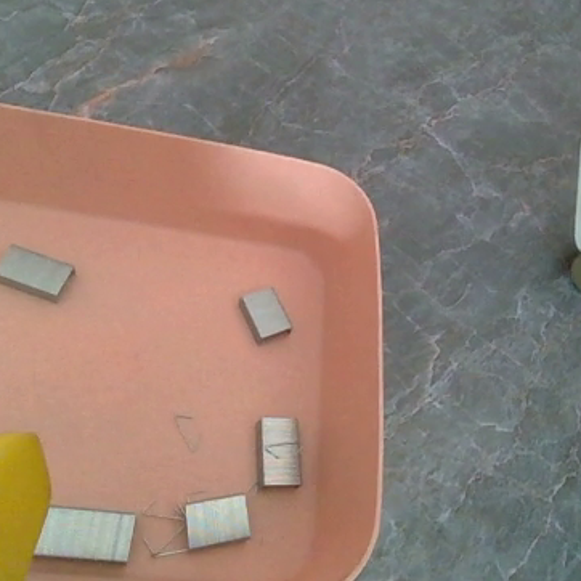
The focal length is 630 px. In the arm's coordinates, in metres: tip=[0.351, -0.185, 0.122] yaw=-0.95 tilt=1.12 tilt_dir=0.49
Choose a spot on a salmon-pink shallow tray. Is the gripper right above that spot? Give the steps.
Salmon-pink shallow tray: at (361, 371)
Where the gripper would land: (233, 574)
Error right in the image ≈ 0.031 m
Error up in the image ≈ 0.054 m
Image right, in the arm's axes = (cos(yaw), sin(yaw)) = (cos(-0.95), sin(-0.95)) = (0.582, -0.813)
Image up, in the arm's axes = (-sin(yaw), cos(yaw)) = (0.813, 0.582)
Move = error right * image right + error up * image up = 0.031 * (0.582, -0.813) + 0.054 * (0.813, 0.582) = (0.062, 0.006) m
New position = tip + move = (0.351, -0.185) + (0.062, 0.006) = (0.413, -0.179) m
Distance to move = sqrt(0.062^2 + 0.006^2) = 0.062 m
Lined up (within 0.02 m)? 0.062 >= 0.02, so no
